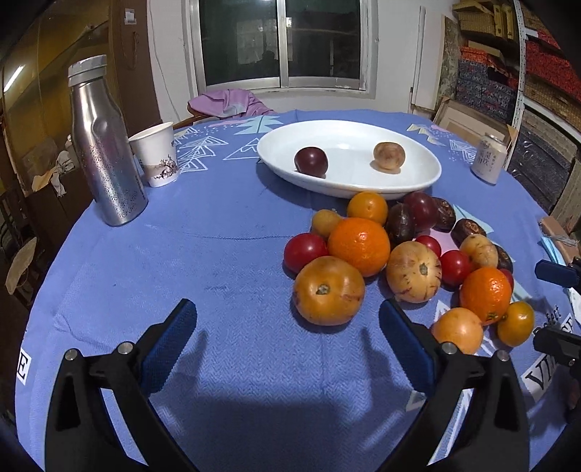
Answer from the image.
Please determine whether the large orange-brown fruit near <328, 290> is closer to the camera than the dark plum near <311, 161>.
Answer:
yes
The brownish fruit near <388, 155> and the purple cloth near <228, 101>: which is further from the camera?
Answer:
The purple cloth, it's more distant.
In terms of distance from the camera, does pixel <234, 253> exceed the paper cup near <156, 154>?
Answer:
no
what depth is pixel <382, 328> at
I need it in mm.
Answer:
102 mm from the camera.
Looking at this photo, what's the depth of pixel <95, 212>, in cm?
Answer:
24.6 cm or so.
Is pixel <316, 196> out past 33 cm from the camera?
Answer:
no
